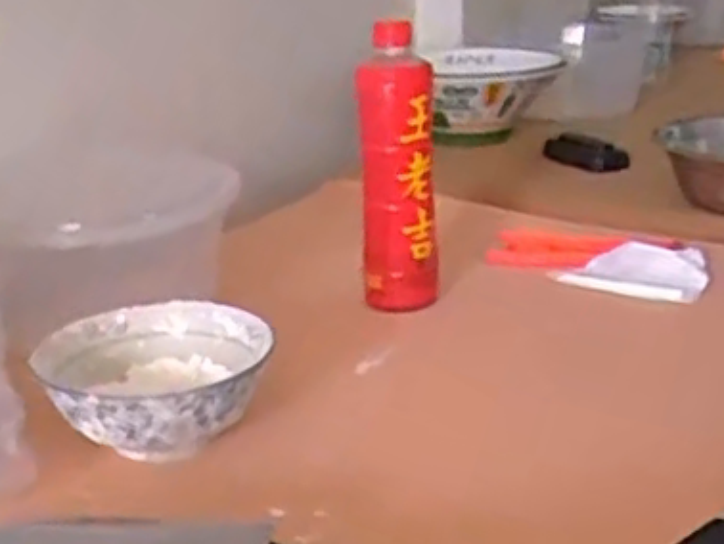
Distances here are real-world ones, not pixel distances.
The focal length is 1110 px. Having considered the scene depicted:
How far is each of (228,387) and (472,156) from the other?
0.700 m

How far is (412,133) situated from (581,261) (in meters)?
0.225

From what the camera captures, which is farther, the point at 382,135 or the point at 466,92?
the point at 466,92

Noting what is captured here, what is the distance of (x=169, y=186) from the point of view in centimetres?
97.0

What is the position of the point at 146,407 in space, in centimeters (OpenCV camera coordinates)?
(-12.5, 7.8, 63.9)

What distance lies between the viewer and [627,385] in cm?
93.9

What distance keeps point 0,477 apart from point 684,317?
1.832ft

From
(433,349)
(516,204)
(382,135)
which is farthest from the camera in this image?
(516,204)

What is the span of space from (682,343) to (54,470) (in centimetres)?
52.7

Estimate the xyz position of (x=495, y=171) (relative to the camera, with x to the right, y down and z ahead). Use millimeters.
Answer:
(150, -113, 1253)

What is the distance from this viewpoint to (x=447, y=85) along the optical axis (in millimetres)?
1323

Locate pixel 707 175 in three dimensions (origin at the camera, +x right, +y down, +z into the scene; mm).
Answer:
(325, -91, 1046)

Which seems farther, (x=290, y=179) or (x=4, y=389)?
(x=290, y=179)

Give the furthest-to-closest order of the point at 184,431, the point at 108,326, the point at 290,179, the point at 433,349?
the point at 290,179, the point at 433,349, the point at 108,326, the point at 184,431

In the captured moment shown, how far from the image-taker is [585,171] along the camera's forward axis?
1266mm

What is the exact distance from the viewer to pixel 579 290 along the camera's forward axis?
0.957 metres

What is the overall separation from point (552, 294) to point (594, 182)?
0.281 metres

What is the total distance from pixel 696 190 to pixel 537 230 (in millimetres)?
156

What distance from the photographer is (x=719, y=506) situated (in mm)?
919

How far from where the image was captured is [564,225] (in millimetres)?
1085

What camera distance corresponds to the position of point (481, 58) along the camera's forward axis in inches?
59.93

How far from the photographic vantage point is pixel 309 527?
0.616m
